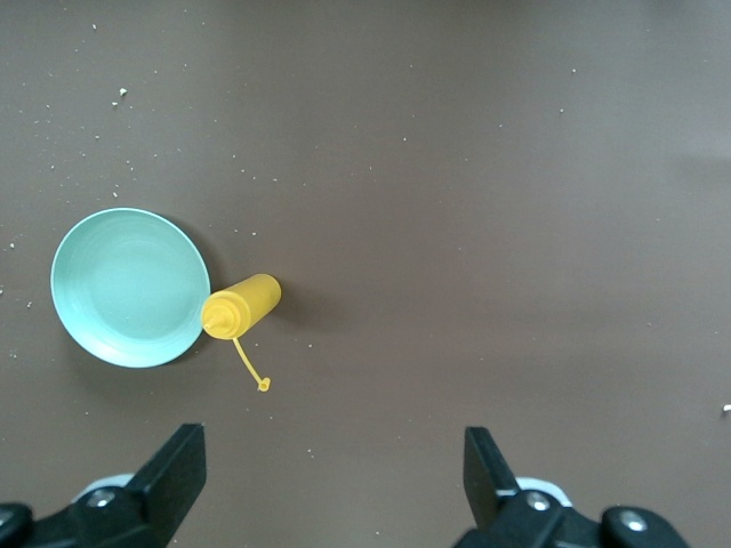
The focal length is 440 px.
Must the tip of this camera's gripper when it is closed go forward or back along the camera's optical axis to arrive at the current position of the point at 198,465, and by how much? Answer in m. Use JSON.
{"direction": "back", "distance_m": 0.019}

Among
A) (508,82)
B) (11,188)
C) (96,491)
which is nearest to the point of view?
(96,491)

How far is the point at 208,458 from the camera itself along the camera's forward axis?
594mm

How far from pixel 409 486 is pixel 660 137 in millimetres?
538

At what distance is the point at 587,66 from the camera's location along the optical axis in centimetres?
50.6

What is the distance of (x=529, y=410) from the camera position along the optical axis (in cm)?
57.1

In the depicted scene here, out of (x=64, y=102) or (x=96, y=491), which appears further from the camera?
(x=64, y=102)

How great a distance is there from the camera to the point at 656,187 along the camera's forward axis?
524 mm

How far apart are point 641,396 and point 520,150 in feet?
1.155

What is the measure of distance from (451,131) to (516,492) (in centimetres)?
47.2

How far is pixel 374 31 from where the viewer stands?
50.7 centimetres

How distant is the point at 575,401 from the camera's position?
56.7cm

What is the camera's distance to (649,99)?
1.670 ft

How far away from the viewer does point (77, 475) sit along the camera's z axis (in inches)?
23.79

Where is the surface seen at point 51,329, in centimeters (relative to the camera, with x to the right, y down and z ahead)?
(-41.5, 7.0, 57.3)

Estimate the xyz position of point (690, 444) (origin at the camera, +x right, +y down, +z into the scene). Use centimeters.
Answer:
(42.0, 22.0, 57.2)

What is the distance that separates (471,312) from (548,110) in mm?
256

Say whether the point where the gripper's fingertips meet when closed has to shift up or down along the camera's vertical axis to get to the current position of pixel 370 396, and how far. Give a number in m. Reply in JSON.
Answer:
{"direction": "down", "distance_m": 0.097}

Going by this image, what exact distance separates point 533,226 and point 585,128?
0.127 meters

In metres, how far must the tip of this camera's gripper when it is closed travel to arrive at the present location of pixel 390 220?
0.397

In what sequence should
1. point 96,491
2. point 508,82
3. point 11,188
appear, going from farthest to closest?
point 11,188 → point 508,82 → point 96,491

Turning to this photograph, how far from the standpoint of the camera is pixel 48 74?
524 millimetres

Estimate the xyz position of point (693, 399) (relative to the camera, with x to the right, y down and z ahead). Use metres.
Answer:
(0.418, 0.158, 0.562)

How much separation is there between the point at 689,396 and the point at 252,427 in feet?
1.863

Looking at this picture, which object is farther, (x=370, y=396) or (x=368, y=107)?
(x=370, y=396)

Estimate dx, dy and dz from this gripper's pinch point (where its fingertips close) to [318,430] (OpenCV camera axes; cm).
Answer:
(-5.6, 14.5, 42.0)

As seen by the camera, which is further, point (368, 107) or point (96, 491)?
point (368, 107)
